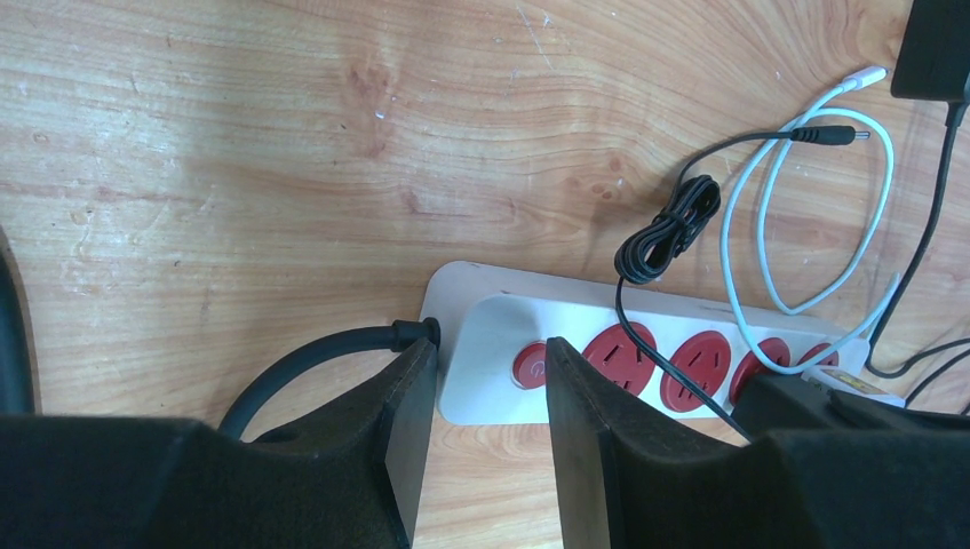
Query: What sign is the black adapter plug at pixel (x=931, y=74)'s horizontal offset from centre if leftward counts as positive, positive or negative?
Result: Negative.
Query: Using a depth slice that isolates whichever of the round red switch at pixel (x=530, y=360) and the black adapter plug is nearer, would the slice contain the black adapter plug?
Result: No.
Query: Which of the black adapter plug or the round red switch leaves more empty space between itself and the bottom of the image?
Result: The black adapter plug.
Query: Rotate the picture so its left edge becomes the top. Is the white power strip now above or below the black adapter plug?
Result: Above.
